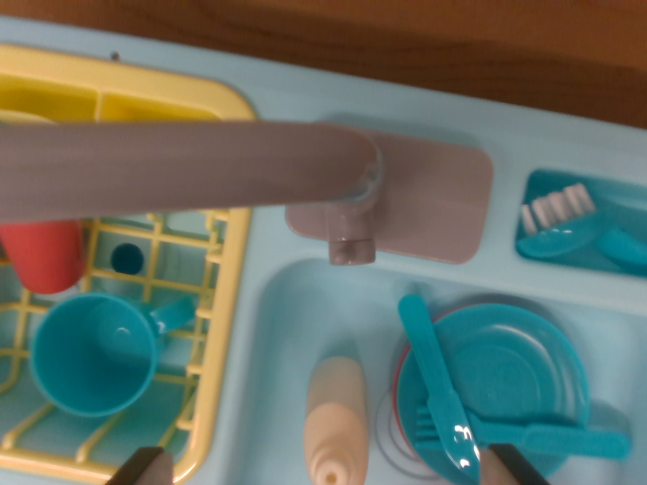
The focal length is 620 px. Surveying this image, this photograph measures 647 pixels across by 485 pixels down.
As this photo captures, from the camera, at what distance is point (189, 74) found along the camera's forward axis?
0.276 m

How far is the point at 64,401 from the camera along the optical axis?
0.975 feet

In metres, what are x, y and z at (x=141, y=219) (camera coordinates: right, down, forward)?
(-0.102, -0.016, 0.339)

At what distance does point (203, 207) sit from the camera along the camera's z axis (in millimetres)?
116

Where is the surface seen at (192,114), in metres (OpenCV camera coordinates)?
(-0.061, -0.061, 0.281)

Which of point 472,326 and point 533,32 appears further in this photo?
point 533,32

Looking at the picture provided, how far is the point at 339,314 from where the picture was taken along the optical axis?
0.340 m

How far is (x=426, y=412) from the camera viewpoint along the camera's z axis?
33.0cm

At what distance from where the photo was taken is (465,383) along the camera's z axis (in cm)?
33.4

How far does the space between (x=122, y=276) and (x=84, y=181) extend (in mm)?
246

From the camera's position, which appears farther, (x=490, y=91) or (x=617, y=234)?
(x=490, y=91)

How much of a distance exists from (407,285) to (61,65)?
0.201 meters

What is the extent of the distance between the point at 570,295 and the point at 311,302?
5.21 inches

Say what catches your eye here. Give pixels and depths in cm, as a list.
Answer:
- teal spoon (536, 440): 32.5 cm
- small tray (541, 187): 28.1 cm
- white-bristled brush (556, 217): 26.6 cm
- grey base plate (435, 202): 26.0 cm
- detergent (336, 424): 26.3 cm
- sink (278, 333): 33.6 cm

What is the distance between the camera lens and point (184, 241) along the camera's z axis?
33.5 cm

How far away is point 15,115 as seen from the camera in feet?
0.931

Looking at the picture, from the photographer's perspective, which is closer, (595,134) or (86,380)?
(595,134)

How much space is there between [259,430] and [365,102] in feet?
0.603
